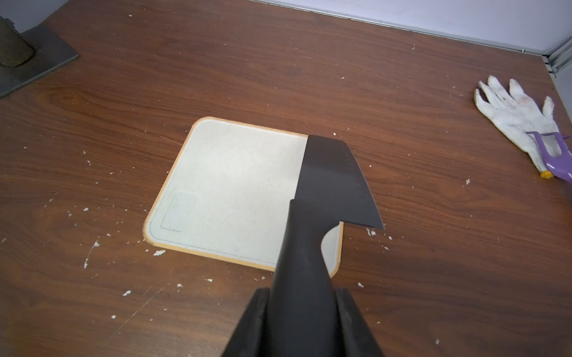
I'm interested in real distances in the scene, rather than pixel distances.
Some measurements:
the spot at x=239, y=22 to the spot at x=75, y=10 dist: 407 mm
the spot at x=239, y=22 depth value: 504 mm
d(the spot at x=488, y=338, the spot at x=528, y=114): 401 mm
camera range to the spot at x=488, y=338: 237 mm
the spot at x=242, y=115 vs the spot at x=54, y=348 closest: The spot at x=54, y=348
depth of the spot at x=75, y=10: 498 mm
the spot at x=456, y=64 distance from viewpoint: 473 mm
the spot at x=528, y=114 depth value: 388 mm
